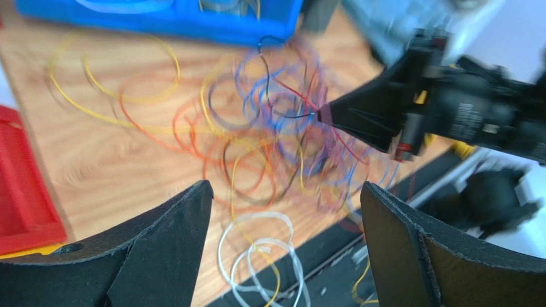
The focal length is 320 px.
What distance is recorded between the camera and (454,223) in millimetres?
475

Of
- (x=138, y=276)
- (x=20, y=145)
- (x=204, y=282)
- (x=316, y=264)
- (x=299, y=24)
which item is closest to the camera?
(x=138, y=276)

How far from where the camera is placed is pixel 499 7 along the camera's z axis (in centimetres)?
62.5

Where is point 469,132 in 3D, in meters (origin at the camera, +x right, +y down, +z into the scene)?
(0.148, -0.016, 0.236)

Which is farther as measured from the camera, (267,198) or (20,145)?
(267,198)

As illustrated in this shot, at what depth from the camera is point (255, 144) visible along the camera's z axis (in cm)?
41.9

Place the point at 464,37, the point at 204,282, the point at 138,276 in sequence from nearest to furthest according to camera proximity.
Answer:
the point at 138,276 → the point at 464,37 → the point at 204,282

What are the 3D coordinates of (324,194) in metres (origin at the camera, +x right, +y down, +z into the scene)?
(0.071, 0.056, 0.441)

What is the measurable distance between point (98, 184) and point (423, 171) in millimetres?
512

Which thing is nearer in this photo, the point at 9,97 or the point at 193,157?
the point at 9,97

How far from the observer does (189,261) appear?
0.117m

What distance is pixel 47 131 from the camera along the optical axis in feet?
1.022

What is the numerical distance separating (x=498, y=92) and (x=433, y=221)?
17.8 cm

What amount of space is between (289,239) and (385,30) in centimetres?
47.2

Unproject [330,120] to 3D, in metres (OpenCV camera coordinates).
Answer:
(0.055, -0.032, 0.305)

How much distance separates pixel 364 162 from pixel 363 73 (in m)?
0.192

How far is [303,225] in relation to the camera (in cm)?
40.6

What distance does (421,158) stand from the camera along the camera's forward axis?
23.14 inches

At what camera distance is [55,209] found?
26.3 centimetres

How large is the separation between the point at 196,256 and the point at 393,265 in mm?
72

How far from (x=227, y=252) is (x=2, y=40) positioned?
1.005 feet

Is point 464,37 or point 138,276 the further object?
point 464,37

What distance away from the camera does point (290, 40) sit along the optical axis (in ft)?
1.749
